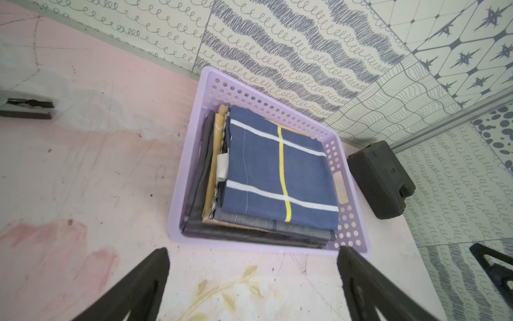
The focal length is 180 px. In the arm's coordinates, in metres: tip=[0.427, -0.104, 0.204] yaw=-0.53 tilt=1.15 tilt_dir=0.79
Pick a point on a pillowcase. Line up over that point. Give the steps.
Pillowcase: at (278, 171)
Spot straight below the gripper: (183, 278)
Offset right in the picture ≈ 0.113 m
Offset up in the picture ≈ 0.144 m
Picture right, in the arm's axes = (cos(yaw), sin(yaw)) = (cos(-0.53), sin(-0.53)) = (0.863, -0.506)
Picture up, in the arm's axes = (-sin(yaw), cos(yaw)) = (0.506, 0.863)
Move = offset right × picture right + offset up × picture up = 0.113 × (0.863, -0.506) + 0.144 × (0.506, 0.863) = (0.170, 0.067) m
Target = tip + move = (0.427, -0.104) + (0.170, 0.067) = (0.597, -0.037) m
Distance to move = √(0.170² + 0.067²) = 0.183 m
Lined up already (within 0.02 m)? 0.183 ≥ 0.02, so no
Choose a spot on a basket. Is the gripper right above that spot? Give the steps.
Basket: at (178, 194)
Spot straight below the gripper: (183, 278)
Offset right in the picture ≈ -0.036 m
Offset up in the picture ≈ 0.063 m
Picture right, in the arm's axes = (cos(yaw), sin(yaw)) = (cos(-0.53), sin(-0.53)) = (0.863, -0.506)
Picture up, in the arm's axes = (-sin(yaw), cos(yaw)) = (0.506, 0.863)
Move = offset right × picture right + offset up × picture up = -0.036 × (0.863, -0.506) + 0.063 × (0.506, 0.863) = (0.001, 0.073) m
Target = tip + move = (0.427, -0.104) + (0.001, 0.073) = (0.428, -0.031) m
Distance to move = √(0.001² + 0.073²) = 0.073 m
Lined up (within 0.02 m)? 0.073 ≥ 0.02, so no
